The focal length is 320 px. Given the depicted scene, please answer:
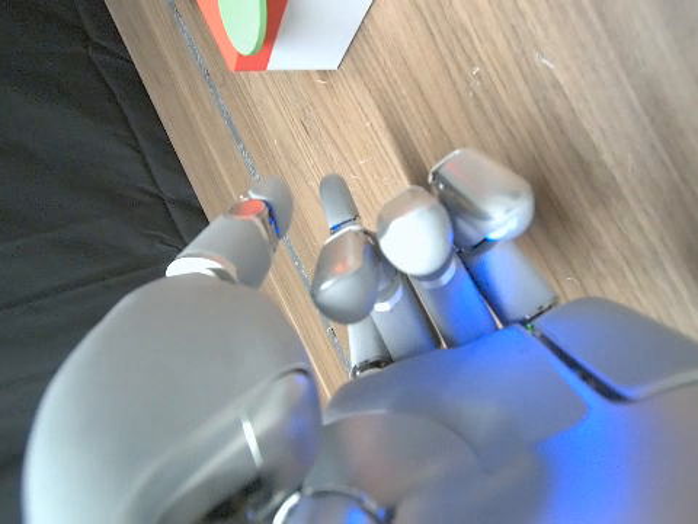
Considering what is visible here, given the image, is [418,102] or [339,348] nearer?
[418,102]

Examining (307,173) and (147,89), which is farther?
(147,89)

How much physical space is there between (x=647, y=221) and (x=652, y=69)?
0.06 m

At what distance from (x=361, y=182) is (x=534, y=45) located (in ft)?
0.48

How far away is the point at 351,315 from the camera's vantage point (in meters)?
0.08

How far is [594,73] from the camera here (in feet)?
0.43

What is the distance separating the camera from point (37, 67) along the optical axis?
0.62 metres

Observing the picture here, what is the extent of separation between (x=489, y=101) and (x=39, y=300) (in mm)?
679

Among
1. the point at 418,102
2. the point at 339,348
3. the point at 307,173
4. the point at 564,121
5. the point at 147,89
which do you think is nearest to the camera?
the point at 564,121

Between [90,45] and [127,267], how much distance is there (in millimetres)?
402

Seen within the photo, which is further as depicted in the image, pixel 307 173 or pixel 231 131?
pixel 231 131

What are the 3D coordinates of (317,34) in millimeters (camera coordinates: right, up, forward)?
(-18, 129, 206)

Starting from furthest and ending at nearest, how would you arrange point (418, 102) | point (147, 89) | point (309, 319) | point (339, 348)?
1. point (147, 89)
2. point (309, 319)
3. point (339, 348)
4. point (418, 102)

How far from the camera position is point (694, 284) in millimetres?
124

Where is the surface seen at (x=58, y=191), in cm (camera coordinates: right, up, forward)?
(-48.1, 10.8, 59.0)

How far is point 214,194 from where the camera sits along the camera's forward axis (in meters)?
0.56

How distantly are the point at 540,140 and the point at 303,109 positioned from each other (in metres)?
0.21

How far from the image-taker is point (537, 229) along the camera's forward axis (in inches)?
6.58

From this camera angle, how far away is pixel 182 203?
0.67 metres

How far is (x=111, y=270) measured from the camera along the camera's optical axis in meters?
0.59

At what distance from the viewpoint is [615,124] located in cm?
12.9

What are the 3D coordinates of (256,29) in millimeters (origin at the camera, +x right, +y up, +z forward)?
(-44, 104, 165)

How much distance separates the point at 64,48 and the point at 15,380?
0.54m
